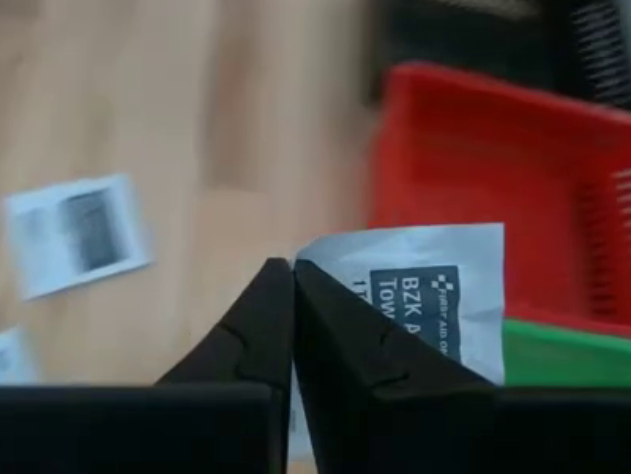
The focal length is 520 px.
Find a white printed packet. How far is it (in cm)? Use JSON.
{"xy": [74, 234], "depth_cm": 24.0}
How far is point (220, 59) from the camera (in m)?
0.291
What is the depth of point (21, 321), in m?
0.223
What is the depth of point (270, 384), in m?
0.058
